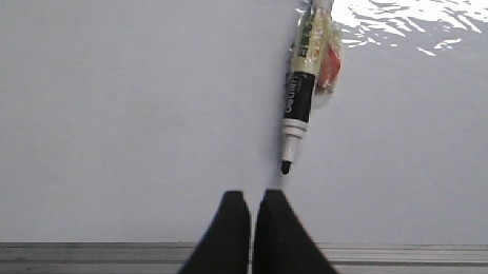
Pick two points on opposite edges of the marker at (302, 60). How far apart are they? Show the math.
Real size ≈ 1.6 cm
Endpoints: (292, 58), (320, 64)
Apparent size = √((320 - 292)² + (64 - 58)²) = 29 px
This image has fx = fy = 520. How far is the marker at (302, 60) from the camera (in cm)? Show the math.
Depth = focal length · real size / apparent size = 520 · 1.6 / 29 = 28.7 cm
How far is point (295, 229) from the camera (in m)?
0.094
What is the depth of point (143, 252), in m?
0.281
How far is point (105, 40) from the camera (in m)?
0.328
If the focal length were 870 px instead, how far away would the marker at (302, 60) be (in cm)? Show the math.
Depth = focal length · real size / apparent size = 870 · 1.6 / 29 = 48.0 cm
